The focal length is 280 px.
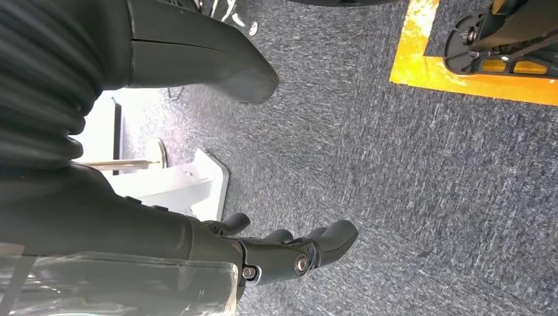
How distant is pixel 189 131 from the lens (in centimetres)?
147.5

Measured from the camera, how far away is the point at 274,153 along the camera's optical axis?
93.4 cm

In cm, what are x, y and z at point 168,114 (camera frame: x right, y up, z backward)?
(-65.9, 28.3, -170.3)

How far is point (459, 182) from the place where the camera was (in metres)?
0.52

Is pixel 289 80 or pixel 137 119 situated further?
pixel 137 119

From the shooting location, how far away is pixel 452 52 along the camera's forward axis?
1.661ft

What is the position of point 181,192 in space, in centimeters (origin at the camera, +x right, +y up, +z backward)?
(-37.9, -12.1, -111.5)

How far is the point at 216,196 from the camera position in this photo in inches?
46.56

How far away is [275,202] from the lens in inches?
36.89

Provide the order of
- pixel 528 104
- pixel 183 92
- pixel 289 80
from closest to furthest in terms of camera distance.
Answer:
1. pixel 528 104
2. pixel 289 80
3. pixel 183 92

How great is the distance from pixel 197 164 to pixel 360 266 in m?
0.86

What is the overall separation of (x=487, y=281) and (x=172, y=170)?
1101mm

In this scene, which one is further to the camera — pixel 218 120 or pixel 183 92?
pixel 183 92

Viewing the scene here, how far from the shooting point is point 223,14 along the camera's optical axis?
1.10m

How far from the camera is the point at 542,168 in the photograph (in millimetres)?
431

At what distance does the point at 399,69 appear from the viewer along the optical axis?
601 mm

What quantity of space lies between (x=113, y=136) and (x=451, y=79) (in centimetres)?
294.8

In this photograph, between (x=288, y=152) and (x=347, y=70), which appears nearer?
(x=347, y=70)

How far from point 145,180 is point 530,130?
3.766 feet

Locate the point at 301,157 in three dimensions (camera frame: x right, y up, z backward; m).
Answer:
(0.068, 0.014, -0.840)

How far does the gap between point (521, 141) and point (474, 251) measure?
20.4 centimetres

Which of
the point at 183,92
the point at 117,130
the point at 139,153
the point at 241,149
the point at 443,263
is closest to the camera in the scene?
the point at 443,263

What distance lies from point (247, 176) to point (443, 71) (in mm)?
717
